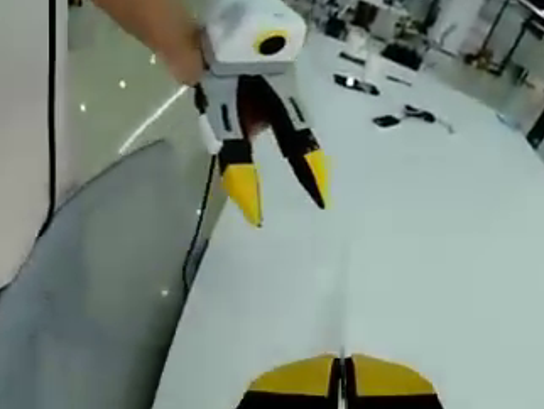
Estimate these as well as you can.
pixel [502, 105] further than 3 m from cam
Yes
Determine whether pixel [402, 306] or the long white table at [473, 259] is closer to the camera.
Pixel [402, 306]
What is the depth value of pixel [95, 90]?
2.49 m
